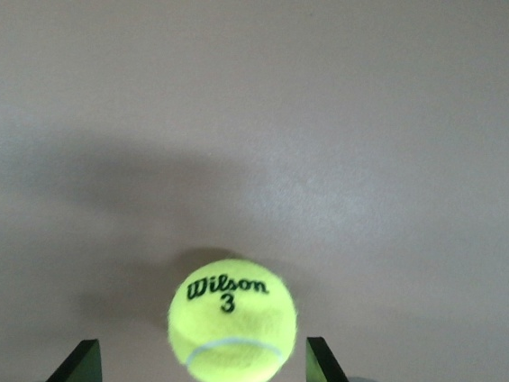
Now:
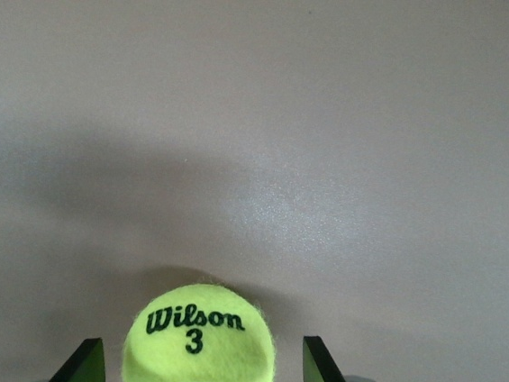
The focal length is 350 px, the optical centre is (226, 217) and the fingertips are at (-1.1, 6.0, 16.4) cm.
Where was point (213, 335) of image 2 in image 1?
[243, 298]
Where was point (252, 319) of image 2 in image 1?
[275, 284]
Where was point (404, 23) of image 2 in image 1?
[399, 16]
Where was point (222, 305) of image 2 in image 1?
[249, 274]
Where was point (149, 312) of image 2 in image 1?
[188, 283]
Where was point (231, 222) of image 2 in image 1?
[252, 206]
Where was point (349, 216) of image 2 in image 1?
[358, 194]
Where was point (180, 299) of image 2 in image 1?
[213, 271]
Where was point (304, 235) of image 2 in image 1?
[317, 214]
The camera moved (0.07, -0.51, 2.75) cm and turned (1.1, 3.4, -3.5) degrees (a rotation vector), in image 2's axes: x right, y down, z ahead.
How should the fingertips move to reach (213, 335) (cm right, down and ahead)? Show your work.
Same point in image 1: (243, 298)
Lens distortion: small
Without the rotation = (243, 298) rotated by (-1.1, -3.4, 3.5) degrees = (217, 305)
Parallax in y = 305 − 335 = -30 px
Pixels from centre = 305 − 217 = 88 px
Depth = (focal length × move down − pixels from centre × move ahead) ÷ parallax = (350 × (-0.51) − 88 × 2.75) ÷ (-30) = (-178.5 − 242) ÷ (-30) = -420.5 ÷ (-30) = 14.0 cm
Right of the camera = (x − centre x) × depth ÷ focal length = (213 − 226) × 14.0 ÷ 350 = -0.5 cm
Down from the camera = (y − centre y) × depth ÷ focal length = (335 − 217) × 14.0 ÷ 350 = 4.7 cm
Offset = (right, down, depth) − fingertips = (-0.5, 4.7, 14.0) − (-1.1, 6.0, 16.4) = (0.6, -1.3, -2.4) cm
Between the fingers? maybe
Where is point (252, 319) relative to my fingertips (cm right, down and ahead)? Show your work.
Same point in image 1: (275, 284)
Lens distortion: small
Without the rotation = (275, 284) rotated by (-1.1, -3.4, 3.5) degrees = (250, 293)
Parallax in y = 293 − 319 = -26 px
Pixels from centre = 293 − 217 = 76 px
Depth = (focal length × move down − pixels from centre × move ahead) ÷ parallax = (350 × (-0.51) − 76 × 2.75) ÷ (-26) = (-178.5 − 209) ÷ (-26) = -387.5 ÷ (-26) = 14.9 cm
Right of the camera = (x − centre x) × depth ÷ focal length = (252 − 226) × 14.9 ÷ 350 = 1.1 cm
Down from the camera = (y − centre y) × depth ÷ focal length = (319 − 217) × 14.9 ÷ 350 = 4.3 cm
Offset = (right, down, depth) − fingertips = (1.1, 4.3, 14.9) − (-1.1, 6.0, 16.4) = (2.2, -1.7, -1.5) cm
Between the fingers? maybe
